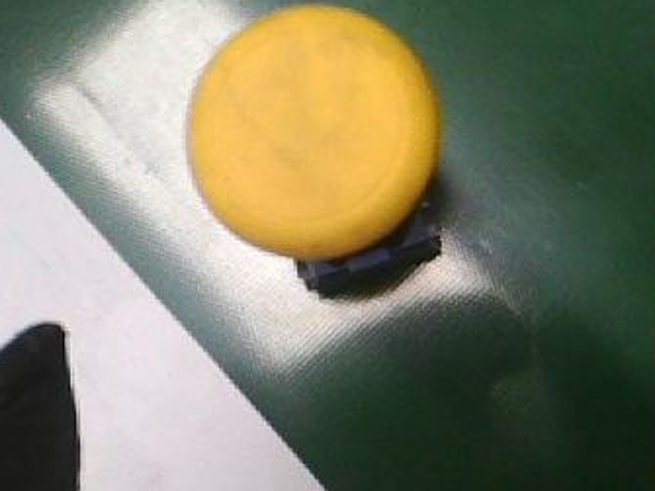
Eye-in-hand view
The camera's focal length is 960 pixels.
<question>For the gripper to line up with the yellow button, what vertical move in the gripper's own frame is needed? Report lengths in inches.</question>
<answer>0.7 inches up.</answer>
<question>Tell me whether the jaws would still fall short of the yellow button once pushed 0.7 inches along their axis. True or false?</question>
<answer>True.</answer>
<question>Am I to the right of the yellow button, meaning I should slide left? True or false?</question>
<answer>True.</answer>
